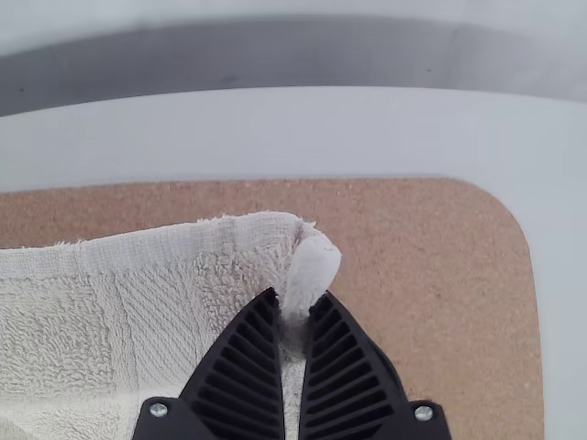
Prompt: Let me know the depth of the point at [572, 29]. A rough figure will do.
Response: 388 mm

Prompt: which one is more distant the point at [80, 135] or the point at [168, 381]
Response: the point at [80, 135]

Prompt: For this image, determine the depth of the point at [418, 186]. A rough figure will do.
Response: 234 mm

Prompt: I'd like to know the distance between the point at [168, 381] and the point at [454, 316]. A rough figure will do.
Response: 123 mm

